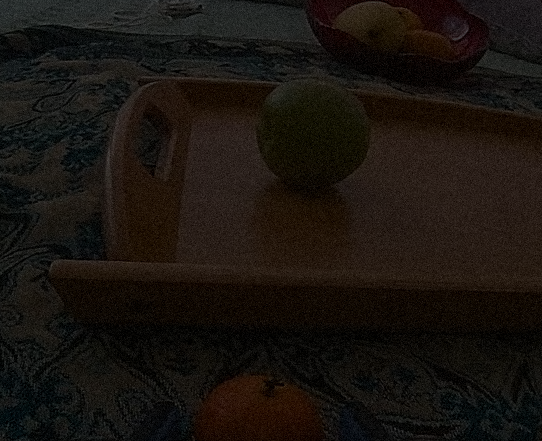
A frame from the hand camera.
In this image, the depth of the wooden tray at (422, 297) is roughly 8.2 inches.
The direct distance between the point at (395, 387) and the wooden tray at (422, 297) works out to 1.4 inches.
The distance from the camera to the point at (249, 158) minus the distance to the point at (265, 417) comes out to 7.5 inches.
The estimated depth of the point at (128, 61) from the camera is 19.6 inches.
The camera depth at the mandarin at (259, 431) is 5.6 inches.
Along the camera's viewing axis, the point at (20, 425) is 6.2 inches out.
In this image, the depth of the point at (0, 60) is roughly 21.2 inches.
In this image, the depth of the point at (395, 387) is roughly 7.6 inches.
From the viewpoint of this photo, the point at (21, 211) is 10.8 inches away.
